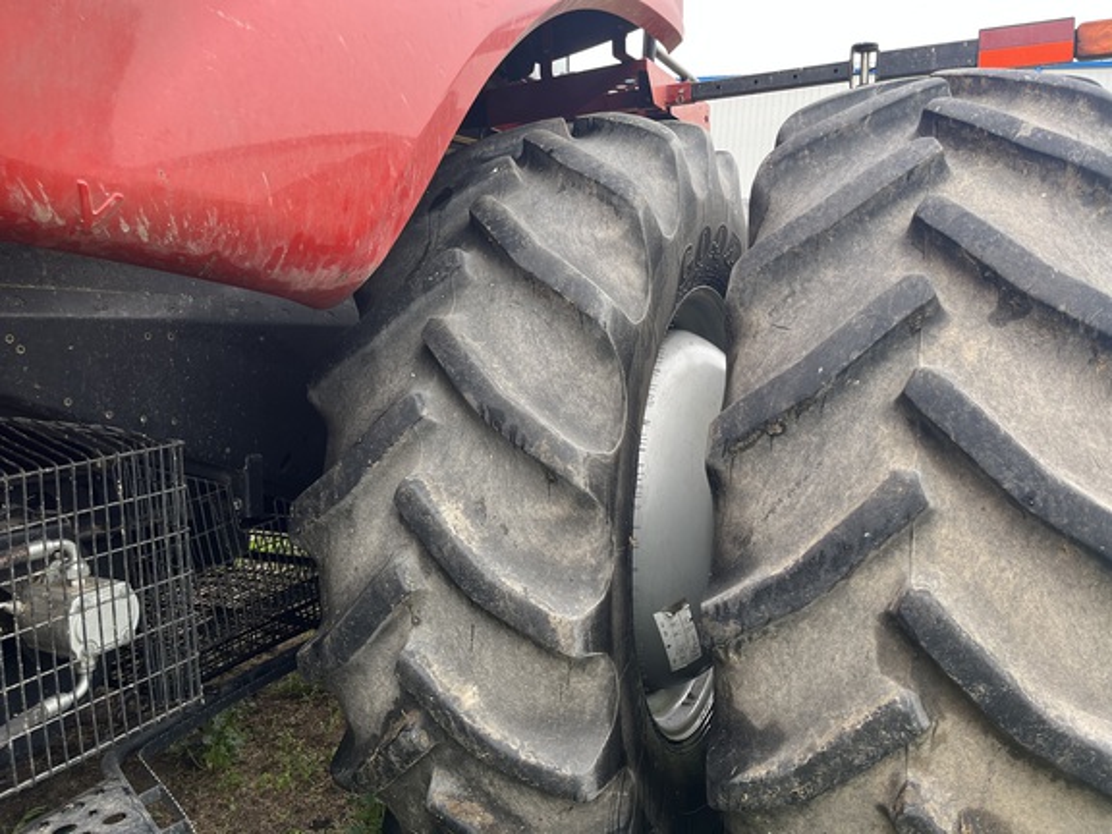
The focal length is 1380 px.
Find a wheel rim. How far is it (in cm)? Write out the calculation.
Pixel: (678, 528)
Edges: (667, 736), (686, 304)
Apparent size = sqrt((686 - 667)^2 + (736 - 304)^2) = 432 px
Actual size: about 104.0 cm
Distance from the camera = focal length * actual size / apparent size = 1380 * 104.0 / 432 = 332.2 cm
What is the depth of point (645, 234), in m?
2.997
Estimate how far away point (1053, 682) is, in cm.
245.2
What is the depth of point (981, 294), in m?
2.606
